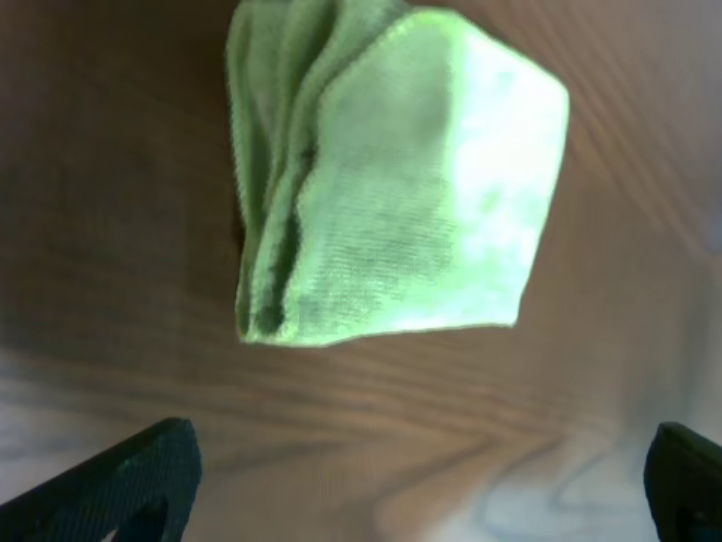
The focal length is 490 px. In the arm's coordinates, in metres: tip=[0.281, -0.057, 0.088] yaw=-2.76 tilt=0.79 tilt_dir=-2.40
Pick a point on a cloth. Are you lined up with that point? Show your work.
Cloth: pixel (402, 119)
Where the gripper would land if lowered vertically: (227, 334)
Gap right in the image ≈ 0.043 m
Gap up in the image ≈ 0.068 m
Image right, in the arm's axes = (cos(yaw), sin(yaw)) = (cos(-2.76), sin(-2.76)) = (-0.928, -0.372)
Image up, in the arm's axes = (-sin(yaw), cos(yaw)) = (0.372, -0.928)
Move = gap right × image right + gap up × image up = 0.043 × (-0.928, -0.372) + 0.068 × (0.372, -0.928) = (-0.015, -0.079) m
Target = tip + move = (0.281, -0.057) + (-0.015, -0.079) = (0.266, -0.136) m
Length of the move = √((-0.015)² + (-0.079)²) = 0.080 m
Lined up (within 0.02 m)? 0.080 ≥ 0.02, so no
